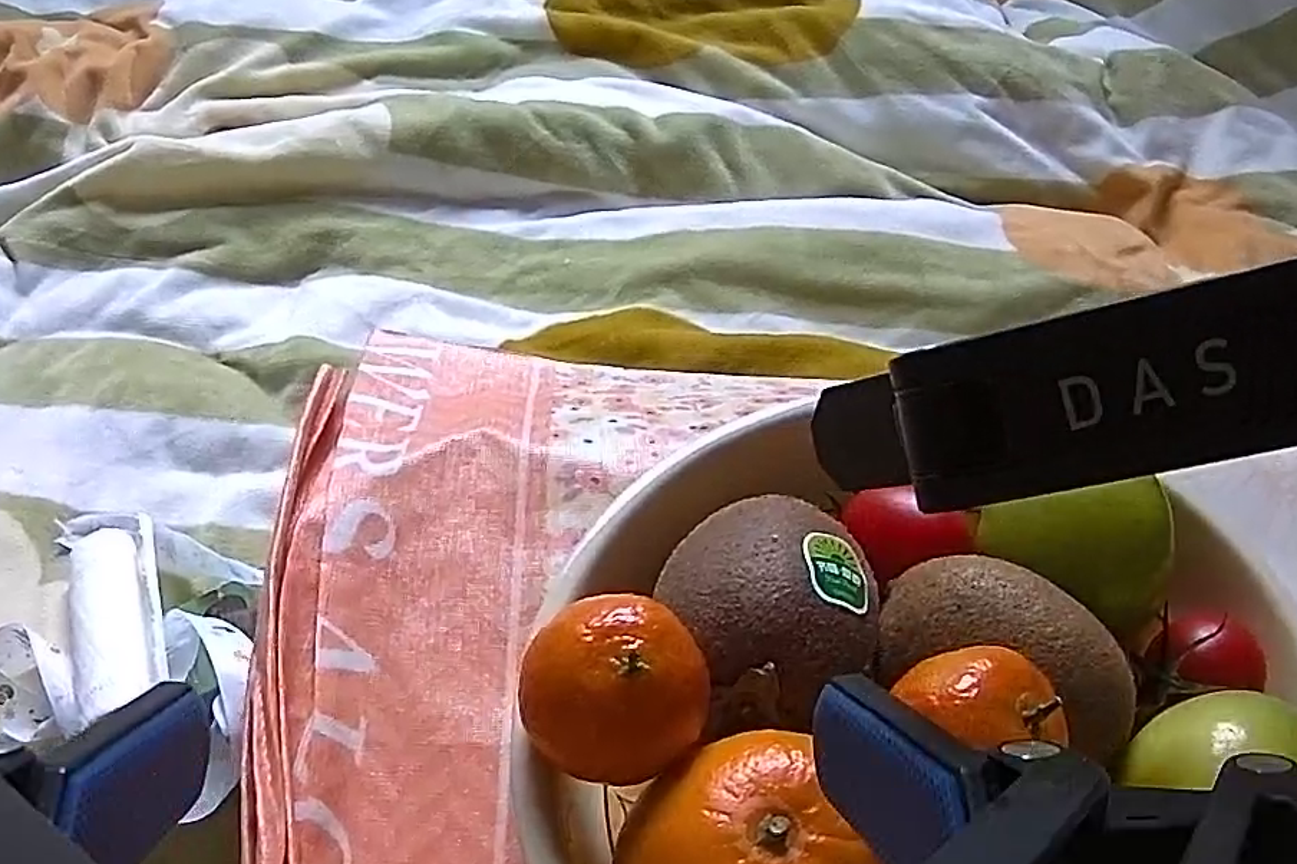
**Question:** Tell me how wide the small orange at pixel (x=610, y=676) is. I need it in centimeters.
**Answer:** Approximately 3.6 centimeters.

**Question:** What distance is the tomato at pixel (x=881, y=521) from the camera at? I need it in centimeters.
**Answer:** I'd estimate 24.6 centimeters.

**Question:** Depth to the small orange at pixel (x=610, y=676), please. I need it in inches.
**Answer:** About 7.7 inches.

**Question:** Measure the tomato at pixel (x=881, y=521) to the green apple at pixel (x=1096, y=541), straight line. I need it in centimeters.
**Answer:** About 5.3 centimeters, straight-line.

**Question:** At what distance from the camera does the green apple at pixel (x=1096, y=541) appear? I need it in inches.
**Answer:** 8.6 inches from the camera.

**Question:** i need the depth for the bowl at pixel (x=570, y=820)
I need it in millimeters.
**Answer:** Roughly 205 millimeters from the viewpoint.

